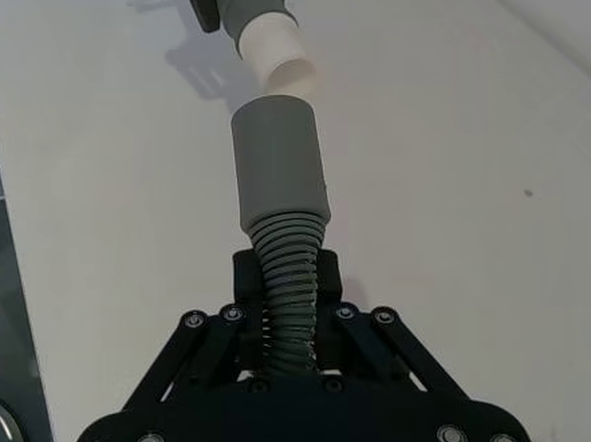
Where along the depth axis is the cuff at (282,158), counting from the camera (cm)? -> 16.7 cm or so.
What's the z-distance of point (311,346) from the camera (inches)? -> About 6.0 in.
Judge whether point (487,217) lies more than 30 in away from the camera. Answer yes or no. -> no
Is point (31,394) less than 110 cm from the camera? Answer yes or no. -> yes
